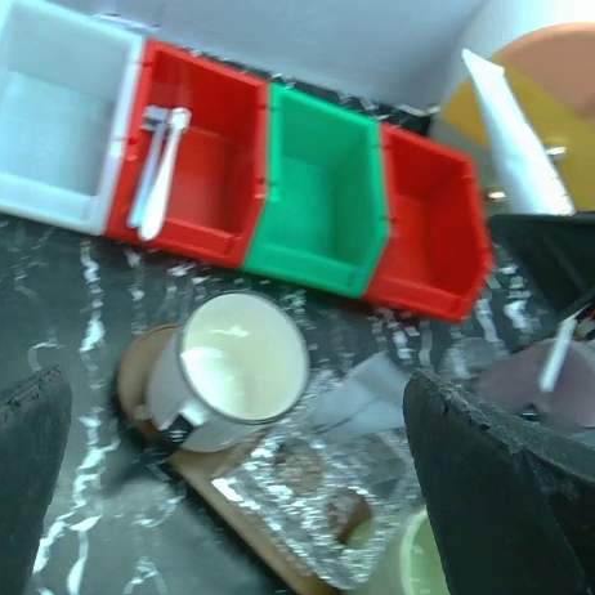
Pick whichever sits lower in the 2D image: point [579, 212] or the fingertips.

The fingertips

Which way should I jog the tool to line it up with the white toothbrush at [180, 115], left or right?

Left

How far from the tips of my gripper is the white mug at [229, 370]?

About 195 mm

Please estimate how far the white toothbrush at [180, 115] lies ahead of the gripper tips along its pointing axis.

About 411 mm

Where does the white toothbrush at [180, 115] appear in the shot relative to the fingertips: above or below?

Above

